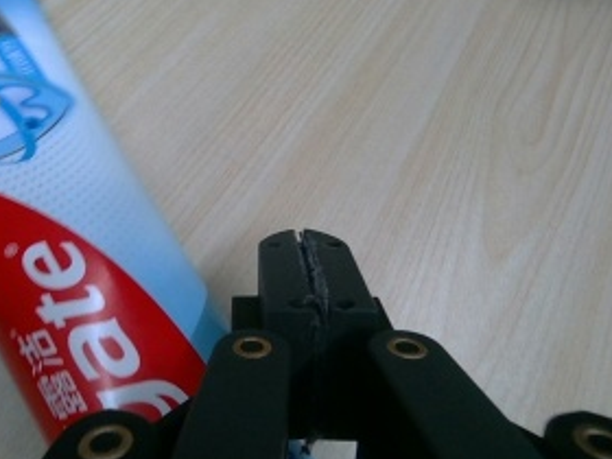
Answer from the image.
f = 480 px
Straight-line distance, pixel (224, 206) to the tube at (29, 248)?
Straight line: 5.2 cm.
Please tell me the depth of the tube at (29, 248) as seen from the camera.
The camera is 9.6 cm from the tube at (29, 248).
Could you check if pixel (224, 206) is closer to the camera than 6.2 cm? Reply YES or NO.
NO
